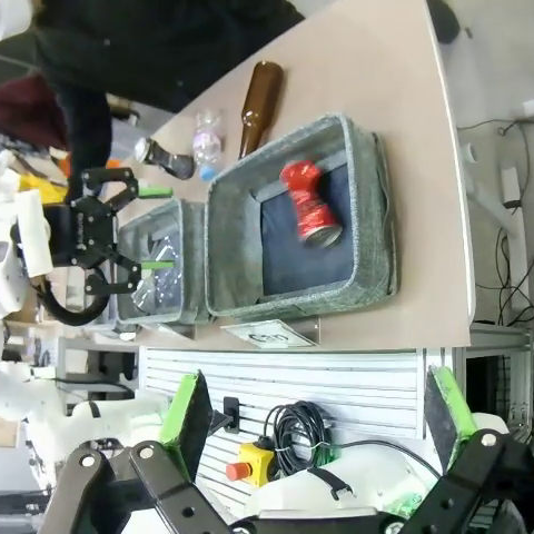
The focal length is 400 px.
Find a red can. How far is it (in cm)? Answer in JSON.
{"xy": [319, 228], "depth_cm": 51.0}
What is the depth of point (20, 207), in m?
0.293
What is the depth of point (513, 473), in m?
0.086
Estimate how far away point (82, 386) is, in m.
2.202
